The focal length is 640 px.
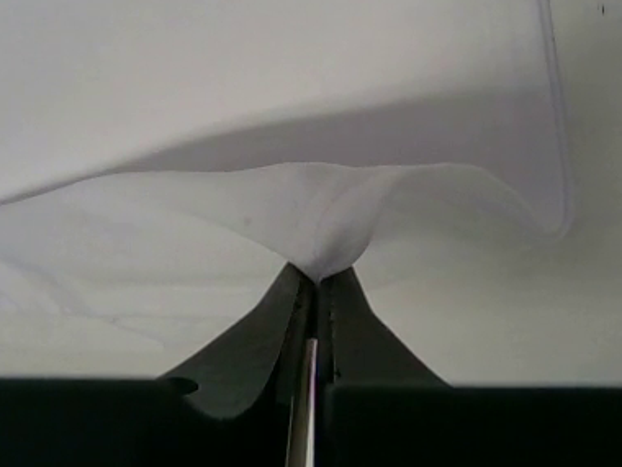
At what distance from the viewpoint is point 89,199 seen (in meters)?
0.28

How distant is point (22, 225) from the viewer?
298 mm

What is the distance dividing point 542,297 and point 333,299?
154mm

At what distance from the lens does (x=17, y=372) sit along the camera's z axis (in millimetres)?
348

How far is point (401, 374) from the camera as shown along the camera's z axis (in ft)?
0.26

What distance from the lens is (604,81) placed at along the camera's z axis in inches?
7.58

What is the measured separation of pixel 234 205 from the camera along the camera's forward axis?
25.8 centimetres

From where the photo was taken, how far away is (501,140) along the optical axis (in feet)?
0.70

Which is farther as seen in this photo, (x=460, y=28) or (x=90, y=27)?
(x=90, y=27)

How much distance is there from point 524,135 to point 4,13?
0.655ft

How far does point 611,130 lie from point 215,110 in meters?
0.14

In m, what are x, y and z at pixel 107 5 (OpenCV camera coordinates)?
(-0.074, -0.083, 0.232)

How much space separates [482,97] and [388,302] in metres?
0.10

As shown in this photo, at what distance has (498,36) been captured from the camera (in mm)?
196

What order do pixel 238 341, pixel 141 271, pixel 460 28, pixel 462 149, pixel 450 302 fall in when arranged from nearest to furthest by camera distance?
pixel 238 341 → pixel 460 28 → pixel 462 149 → pixel 450 302 → pixel 141 271

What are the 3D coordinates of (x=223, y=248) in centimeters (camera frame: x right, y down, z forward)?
(-3.6, 0.6, 27.0)

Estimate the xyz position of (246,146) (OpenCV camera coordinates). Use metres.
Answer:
(-0.024, -0.033, 0.245)

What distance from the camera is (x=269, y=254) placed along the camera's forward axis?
10.36 inches

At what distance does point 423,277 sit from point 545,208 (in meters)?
0.06

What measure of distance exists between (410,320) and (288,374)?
0.616 ft

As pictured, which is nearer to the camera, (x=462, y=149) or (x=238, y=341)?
(x=238, y=341)

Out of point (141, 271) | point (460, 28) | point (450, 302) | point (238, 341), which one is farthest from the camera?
point (141, 271)

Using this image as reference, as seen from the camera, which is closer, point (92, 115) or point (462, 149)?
point (462, 149)
